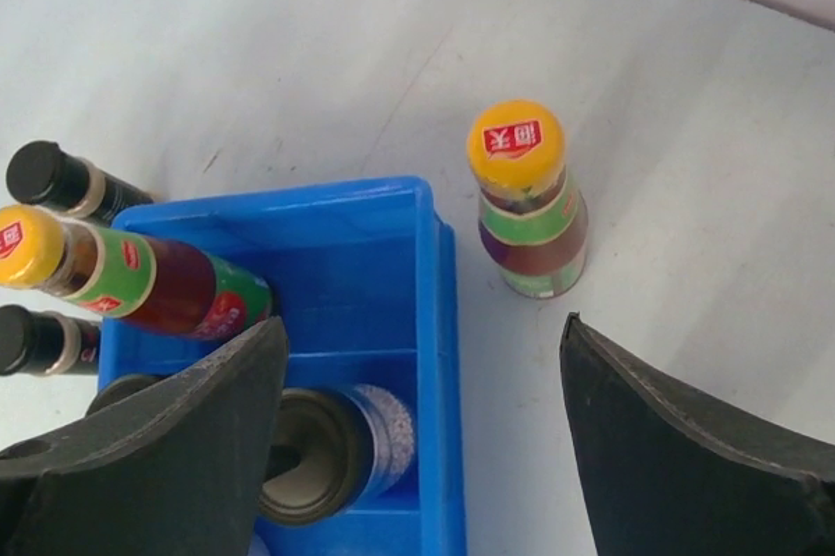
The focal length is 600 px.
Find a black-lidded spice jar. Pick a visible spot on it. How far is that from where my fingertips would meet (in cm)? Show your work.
Where the fingertips would meet: pixel (421, 334), depth ≈ 14.9 cm
Black-lidded spice jar: pixel (42, 343), depth ≈ 34.4 cm
Ahead = object depth - fingertip depth = 34.4 - 14.9 = 19.5 cm
Right of the fingertips ≈ -22.1 cm
Down from the fingertips ≈ 2.8 cm
Straight-line distance = √(ahead² + right² + down²) = √(19.5² + (-22.1)² + 2.8²) = 29.6 cm
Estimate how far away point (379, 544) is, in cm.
36.5
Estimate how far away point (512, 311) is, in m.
0.379
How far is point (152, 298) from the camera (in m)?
0.293
